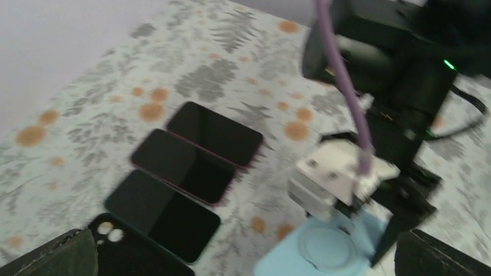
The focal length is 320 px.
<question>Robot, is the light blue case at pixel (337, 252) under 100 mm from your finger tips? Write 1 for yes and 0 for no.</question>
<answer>0</answer>
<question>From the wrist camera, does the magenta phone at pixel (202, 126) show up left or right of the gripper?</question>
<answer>Left.</answer>
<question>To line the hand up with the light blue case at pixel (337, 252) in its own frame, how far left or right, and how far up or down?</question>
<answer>Right by 91 mm; down by 166 mm.</answer>
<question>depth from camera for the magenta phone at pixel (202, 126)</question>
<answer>507 mm.</answer>
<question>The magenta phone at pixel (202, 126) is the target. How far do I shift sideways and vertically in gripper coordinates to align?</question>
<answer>Left by 66 mm; down by 136 mm.</answer>
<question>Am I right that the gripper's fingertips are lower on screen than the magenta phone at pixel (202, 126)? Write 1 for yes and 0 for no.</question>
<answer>1.</answer>
